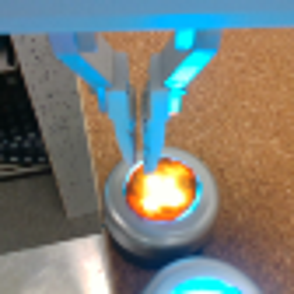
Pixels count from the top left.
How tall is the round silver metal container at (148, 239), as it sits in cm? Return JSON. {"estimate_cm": 4.0}
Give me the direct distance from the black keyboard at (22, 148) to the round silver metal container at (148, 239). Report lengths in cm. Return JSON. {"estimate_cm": 156.2}
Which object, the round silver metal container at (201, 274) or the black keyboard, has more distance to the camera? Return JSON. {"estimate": "black keyboard"}
